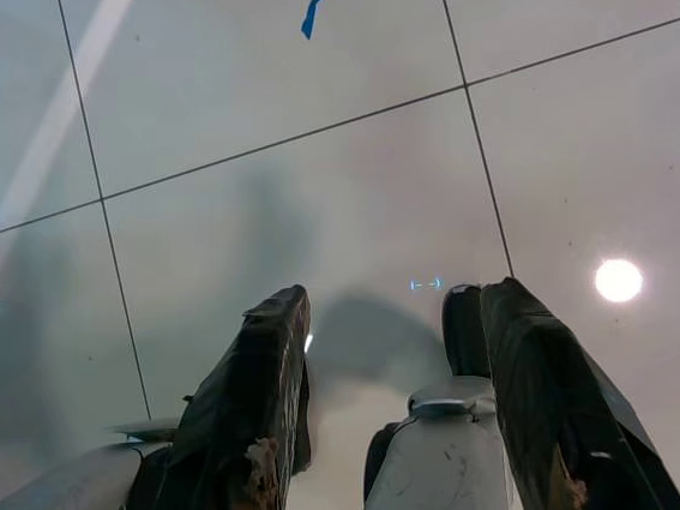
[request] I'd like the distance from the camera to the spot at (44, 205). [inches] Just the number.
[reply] 32.7
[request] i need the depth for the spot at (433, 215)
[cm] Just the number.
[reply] 64.5
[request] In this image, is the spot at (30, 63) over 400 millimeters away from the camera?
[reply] yes
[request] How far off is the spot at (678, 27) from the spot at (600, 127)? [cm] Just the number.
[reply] 14.7
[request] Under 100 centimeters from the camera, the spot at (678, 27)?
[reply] yes
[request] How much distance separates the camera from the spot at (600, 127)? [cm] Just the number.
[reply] 59.0
